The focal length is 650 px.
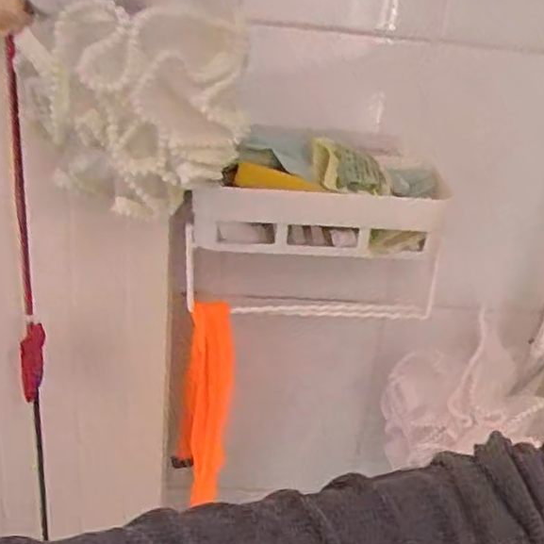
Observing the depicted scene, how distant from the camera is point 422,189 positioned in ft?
2.153

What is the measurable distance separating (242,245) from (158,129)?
0.192 m

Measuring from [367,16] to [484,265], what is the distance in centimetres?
35.9

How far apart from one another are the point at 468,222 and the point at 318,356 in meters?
0.269

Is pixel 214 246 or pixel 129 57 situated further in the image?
pixel 214 246

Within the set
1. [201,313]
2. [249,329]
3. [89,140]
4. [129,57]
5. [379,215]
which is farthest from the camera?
[249,329]

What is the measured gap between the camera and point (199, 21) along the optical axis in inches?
17.85

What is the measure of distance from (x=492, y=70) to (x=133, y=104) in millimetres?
397

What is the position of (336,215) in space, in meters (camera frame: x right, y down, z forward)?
(0.061, -0.053, 0.609)

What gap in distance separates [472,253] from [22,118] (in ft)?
1.781

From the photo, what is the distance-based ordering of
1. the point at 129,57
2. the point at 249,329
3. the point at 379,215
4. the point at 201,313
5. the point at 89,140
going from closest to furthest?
the point at 129,57 → the point at 89,140 → the point at 379,215 → the point at 201,313 → the point at 249,329

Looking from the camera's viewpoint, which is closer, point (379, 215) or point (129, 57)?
point (129, 57)

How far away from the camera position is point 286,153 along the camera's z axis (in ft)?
2.063

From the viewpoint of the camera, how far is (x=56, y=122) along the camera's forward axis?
47.7cm

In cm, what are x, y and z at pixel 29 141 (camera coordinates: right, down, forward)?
(-20.6, -11.1, 55.7)

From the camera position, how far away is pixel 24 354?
0.636 metres

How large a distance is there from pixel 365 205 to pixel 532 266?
1.008 feet

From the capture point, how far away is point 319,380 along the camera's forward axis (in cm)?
90.4

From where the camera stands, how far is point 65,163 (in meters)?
0.521

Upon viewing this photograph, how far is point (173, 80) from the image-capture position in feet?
1.487

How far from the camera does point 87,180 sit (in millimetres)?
533

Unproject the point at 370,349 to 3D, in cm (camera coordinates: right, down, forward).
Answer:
(13.4, 10.4, 86.5)

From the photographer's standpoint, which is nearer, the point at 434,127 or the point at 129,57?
the point at 129,57
